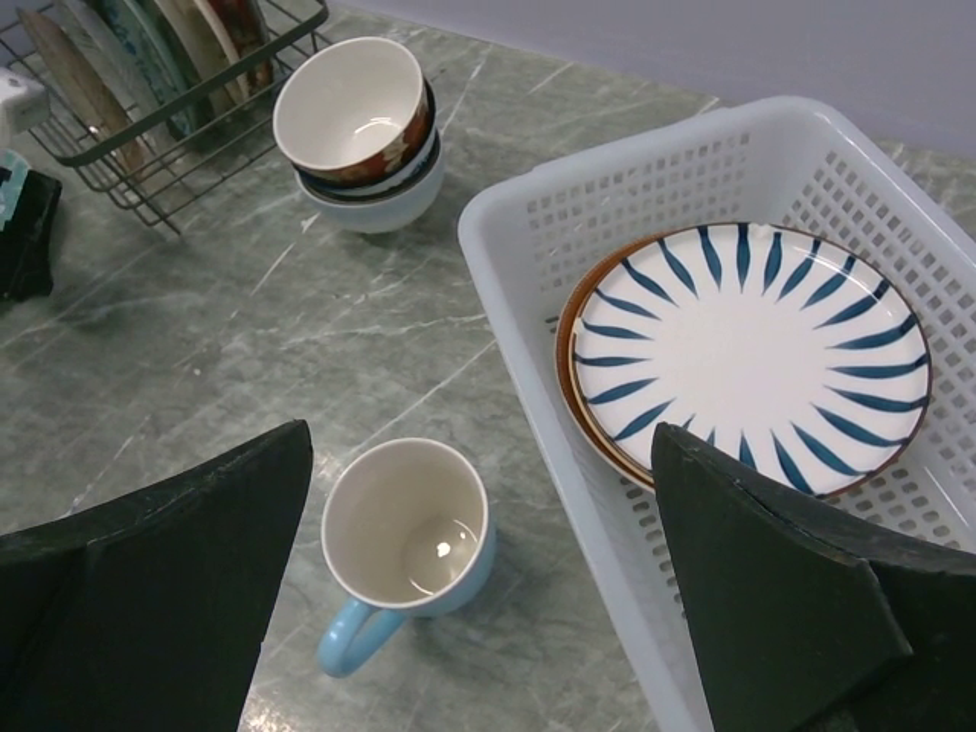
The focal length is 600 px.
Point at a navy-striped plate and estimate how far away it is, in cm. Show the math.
Location: (754, 336)
Edge pixels: (560, 345), (928, 368)
Apparent size = √((928 - 560)² + (368 - 345)²) = 369 px
Actual size ≈ 20.8 cm
Distance = focal length · actual size / apparent size = 600 · 20.8 / 369 = 33.8 cm
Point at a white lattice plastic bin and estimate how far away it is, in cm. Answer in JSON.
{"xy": [773, 160], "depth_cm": 41.5}
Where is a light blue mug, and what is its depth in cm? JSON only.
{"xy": [407, 526], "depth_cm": 36.5}
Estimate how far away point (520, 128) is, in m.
0.56
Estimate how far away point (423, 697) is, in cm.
34.1
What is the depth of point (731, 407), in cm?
35.2
